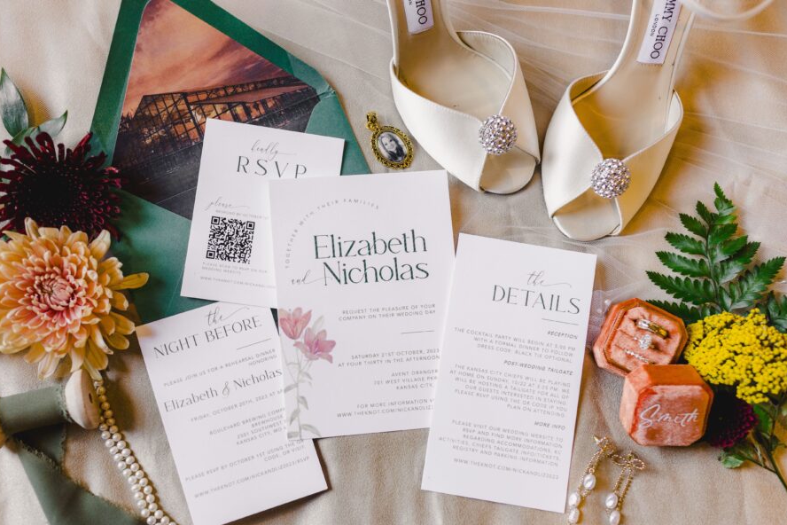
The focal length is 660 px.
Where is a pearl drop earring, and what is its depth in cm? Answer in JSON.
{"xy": [585, 490], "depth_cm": 45.5}
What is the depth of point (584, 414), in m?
0.463
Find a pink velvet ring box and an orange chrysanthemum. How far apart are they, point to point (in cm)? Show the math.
Pink velvet ring box: at (665, 405), depth ≈ 42.8 cm
Orange chrysanthemum: at (50, 297), depth ≈ 42.0 cm
Gap in the image plane ≈ 40.1 cm
Depth gap = 42.8 - 42.0 = 0.8 cm
Straight-line distance = sqrt(gap in the image plane^2 + depth gap^2) = sqrt(40.1^2 + 0.8^2) = 40.1 cm
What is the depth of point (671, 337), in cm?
43.8
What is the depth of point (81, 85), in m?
0.476
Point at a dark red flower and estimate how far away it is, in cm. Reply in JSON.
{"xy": [55, 187], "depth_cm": 44.2}
